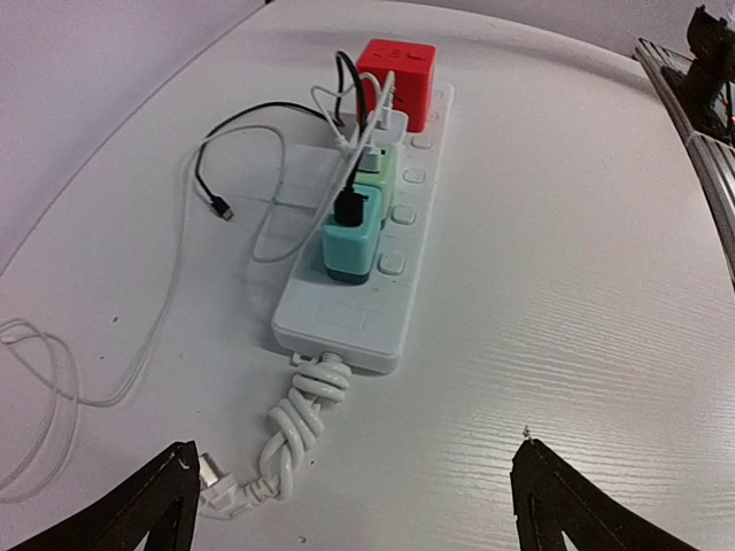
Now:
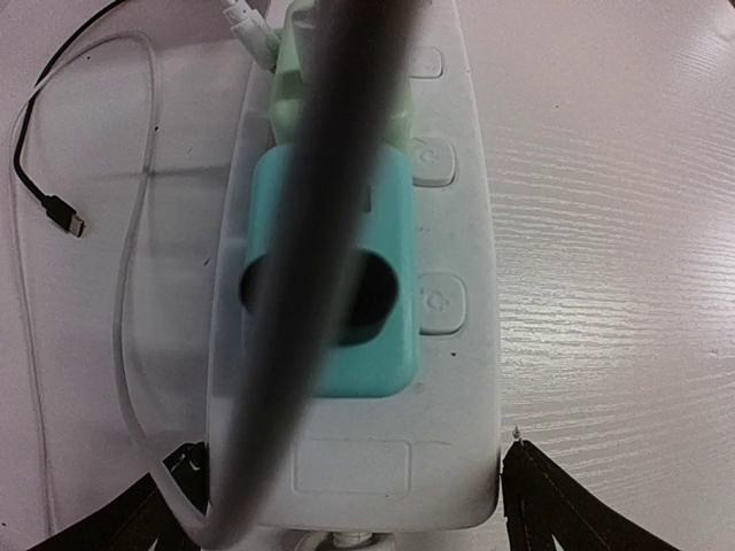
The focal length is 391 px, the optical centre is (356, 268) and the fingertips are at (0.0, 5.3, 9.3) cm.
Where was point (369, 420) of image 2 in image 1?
[352, 296]
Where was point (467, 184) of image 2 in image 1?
[418, 225]
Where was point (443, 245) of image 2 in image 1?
[400, 244]
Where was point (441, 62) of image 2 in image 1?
[423, 176]
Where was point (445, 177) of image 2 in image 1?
[408, 220]
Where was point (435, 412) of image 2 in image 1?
[381, 300]
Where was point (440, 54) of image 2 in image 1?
[424, 172]
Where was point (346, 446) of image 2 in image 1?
[343, 301]
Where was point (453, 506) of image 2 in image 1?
[379, 341]
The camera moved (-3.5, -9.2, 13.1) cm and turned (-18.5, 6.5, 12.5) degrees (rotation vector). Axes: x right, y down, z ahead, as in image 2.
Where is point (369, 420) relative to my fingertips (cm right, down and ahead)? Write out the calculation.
Same point in image 1: (352, 296)
Lens distortion: small
Without the rotation = (352, 296) rotated by (18.5, -6.5, -12.5) degrees = (299, 173)
Shift in y = 173 - 420 = -247 px
Pixels from centre = 173 - 268 = -95 px
Depth = (focal length · move down - pixels from centre · move ahead) / shift = (391 · (-9.2) - (-95) · 13.1) / (-247) = (-3597.2 - (-1244.5)) / (-247) = -2352.7 / (-247) = 9.5 cm
Right of the camera ≈ 0.3 cm
Down from the camera ≈ 3.9 cm
From the fingertips = (right, down, depth) - fingertips = (0.3, 3.9, 9.5) - (0.0, 5.3, 9.3) = (0.3, -1.4, 0.2) cm
Between the fingers? maybe
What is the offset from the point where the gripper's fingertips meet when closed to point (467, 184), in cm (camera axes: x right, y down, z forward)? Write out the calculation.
Same point in image 1: (418, 225)
Lens distortion: small
Without the rotation = (418, 225) rotated by (18.5, -6.5, -12.5) degrees = (351, 81)
Shift in x = 351 - 467 = -116 px
Pixels from centre = 351 - 356 = -5 px
Depth = (focal length · move right - pixels from centre · move ahead) / shift = (391 · (-3.5) - (-5) · 13.1) / (-116) = (-1368.5 - (-65.5)) / (-116) = -1303 / (-116) = 11.2 cm
Right of the camera ≈ 3.3 cm
Down from the camera ≈ -2.5 cm
From the fingertips = (right, down, depth) - fingertips = (3.3, -2.5, 11.2) - (0.0, 5.3, 9.3) = (3.3, -7.8, 1.9) cm
Between the fingers? no
